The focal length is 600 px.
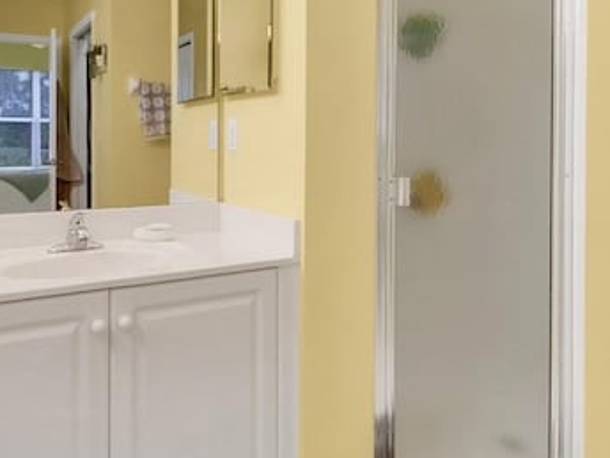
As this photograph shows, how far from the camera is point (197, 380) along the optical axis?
1.65 meters

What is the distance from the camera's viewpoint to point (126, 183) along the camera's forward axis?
6.80 ft

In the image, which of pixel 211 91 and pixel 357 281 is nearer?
pixel 357 281

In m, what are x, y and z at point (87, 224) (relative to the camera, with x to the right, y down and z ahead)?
(-0.70, -0.02, 1.98)

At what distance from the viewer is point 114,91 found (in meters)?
2.05

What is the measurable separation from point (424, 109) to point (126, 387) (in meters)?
1.13

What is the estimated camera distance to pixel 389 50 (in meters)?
1.76

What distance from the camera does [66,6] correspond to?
1.90 m

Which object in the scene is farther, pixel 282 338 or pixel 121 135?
pixel 121 135

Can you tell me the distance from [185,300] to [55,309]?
316 mm

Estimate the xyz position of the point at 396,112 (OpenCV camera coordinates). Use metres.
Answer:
(0.28, -0.35, 1.79)

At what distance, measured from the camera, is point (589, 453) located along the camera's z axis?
6.12 ft

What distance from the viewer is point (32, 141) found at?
1909 millimetres

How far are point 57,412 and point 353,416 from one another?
810 mm

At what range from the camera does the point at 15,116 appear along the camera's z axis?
6.16 ft

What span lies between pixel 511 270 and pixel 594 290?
0.24m

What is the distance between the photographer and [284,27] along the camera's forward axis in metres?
1.75

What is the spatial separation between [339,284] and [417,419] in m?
0.52

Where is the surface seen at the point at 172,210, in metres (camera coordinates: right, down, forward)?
(-0.46, -0.07, 2.12)

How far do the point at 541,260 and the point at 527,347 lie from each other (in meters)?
0.28
